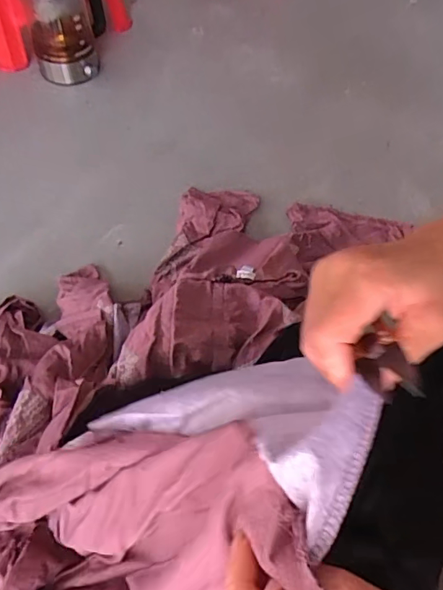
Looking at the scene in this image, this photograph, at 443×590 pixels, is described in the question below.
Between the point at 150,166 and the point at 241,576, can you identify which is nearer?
the point at 241,576

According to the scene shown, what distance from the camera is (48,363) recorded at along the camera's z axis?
57.4 centimetres

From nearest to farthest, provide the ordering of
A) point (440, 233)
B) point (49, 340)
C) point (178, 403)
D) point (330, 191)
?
point (440, 233) < point (178, 403) < point (49, 340) < point (330, 191)

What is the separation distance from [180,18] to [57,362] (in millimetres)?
969

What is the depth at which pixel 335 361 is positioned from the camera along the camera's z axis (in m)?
0.232

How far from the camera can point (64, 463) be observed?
353 millimetres

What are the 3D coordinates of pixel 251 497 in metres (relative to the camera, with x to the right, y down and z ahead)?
(0.015, 0.100, 0.241)

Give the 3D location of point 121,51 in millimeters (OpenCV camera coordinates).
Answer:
(-225, -551, 1081)

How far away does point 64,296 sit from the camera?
0.717 metres

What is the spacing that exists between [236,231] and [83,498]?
534 millimetres

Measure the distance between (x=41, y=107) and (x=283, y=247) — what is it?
69.2 centimetres

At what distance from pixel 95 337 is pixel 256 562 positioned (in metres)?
0.434

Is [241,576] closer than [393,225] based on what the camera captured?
Yes

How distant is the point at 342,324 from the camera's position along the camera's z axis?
0.228m

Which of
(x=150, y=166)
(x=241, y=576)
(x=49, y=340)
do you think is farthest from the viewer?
(x=150, y=166)

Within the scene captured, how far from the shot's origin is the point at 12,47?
3.307ft

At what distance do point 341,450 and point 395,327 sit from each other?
0.069 m

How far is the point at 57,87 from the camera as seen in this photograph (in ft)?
3.438

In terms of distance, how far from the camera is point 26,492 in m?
0.362

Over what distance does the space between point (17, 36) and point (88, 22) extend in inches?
5.95

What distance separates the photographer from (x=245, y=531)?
0.234 metres

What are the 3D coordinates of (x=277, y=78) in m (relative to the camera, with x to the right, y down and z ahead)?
(0.131, -0.500, 1.101)

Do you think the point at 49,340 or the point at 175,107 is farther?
the point at 175,107
